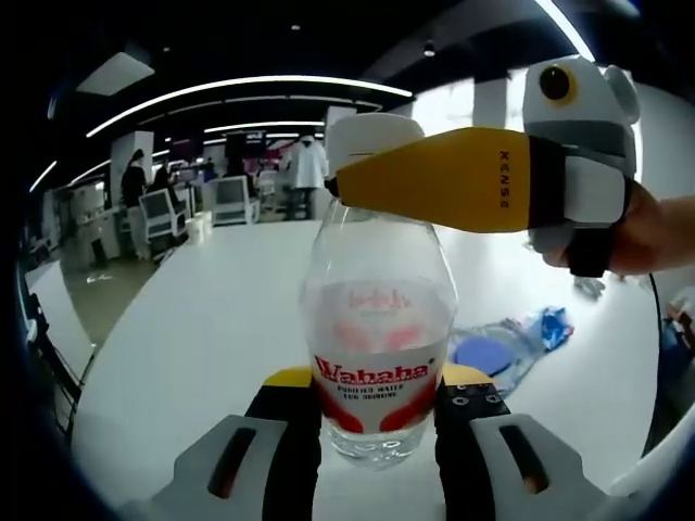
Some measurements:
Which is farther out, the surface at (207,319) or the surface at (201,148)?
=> the surface at (201,148)
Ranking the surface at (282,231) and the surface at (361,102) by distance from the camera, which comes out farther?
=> the surface at (361,102)
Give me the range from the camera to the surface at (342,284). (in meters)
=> 0.07 meters
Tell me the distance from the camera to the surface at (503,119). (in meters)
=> 2.03 meters
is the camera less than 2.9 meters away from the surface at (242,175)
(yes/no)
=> yes
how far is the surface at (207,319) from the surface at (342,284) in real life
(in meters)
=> 0.37 meters
